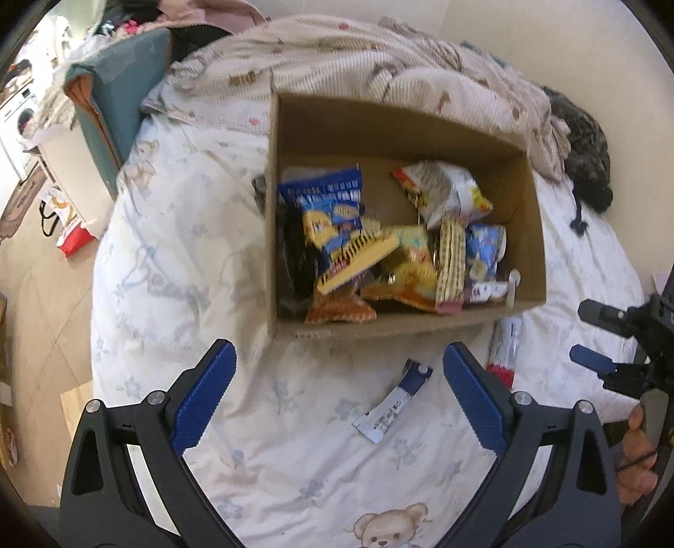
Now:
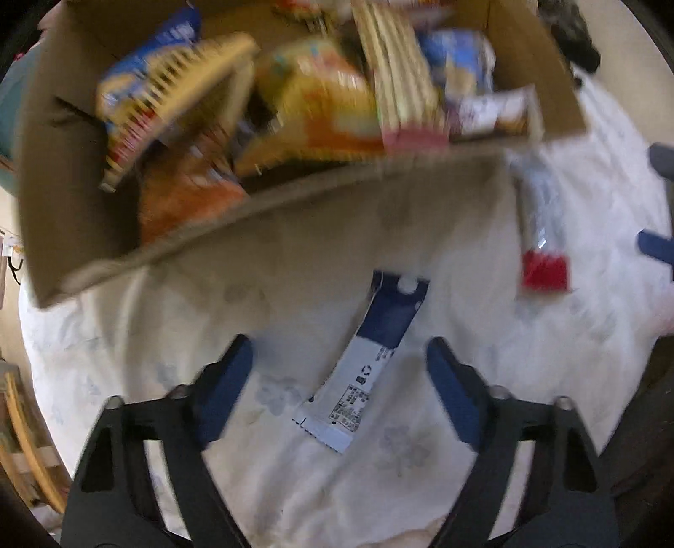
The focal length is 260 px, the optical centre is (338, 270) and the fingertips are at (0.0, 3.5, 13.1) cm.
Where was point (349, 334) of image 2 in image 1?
[390, 387]
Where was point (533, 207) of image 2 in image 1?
[501, 338]
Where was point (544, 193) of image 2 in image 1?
[511, 330]
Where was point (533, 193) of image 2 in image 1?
[504, 330]
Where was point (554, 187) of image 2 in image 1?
[519, 327]
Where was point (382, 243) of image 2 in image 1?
[415, 345]
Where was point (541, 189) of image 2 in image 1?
[510, 328]
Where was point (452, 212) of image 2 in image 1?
[452, 337]
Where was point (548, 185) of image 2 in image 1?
[515, 327]
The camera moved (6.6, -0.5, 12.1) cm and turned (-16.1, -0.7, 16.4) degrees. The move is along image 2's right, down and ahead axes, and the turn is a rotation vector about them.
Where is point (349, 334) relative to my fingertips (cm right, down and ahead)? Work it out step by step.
Same point in image 1: (390, 387)
Lens distortion: too large to triangulate
Estimated depth ≈ 12.3 cm
Right of the camera = (x − centre x) × depth / focal length = (349 − 338) × 12.3 / 260 = 0.5 cm
Down from the camera = (y − centre y) × depth / focal length = (334 − 270) × 12.3 / 260 = 3.0 cm
From the fingertips = (right, down, depth) − fingertips = (0.5, 3.0, 12.3) − (0.0, 3.5, 13.1) = (0.5, -0.5, -0.8) cm
Would closing now pinch that exact spot? yes
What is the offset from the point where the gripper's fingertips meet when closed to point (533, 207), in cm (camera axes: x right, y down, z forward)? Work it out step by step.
Same point in image 1: (501, 338)
Lens distortion: too large to triangulate
Estimated depth ≈ 14.0 cm
Right of the camera ≈ 13.6 cm
Down from the camera ≈ -4.4 cm
From the fingertips = (right, down, depth) − fingertips = (13.6, -4.4, 14.0) − (0.0, 3.5, 13.1) = (13.6, -7.9, 0.9) cm
Would closing now pinch that exact spot? no
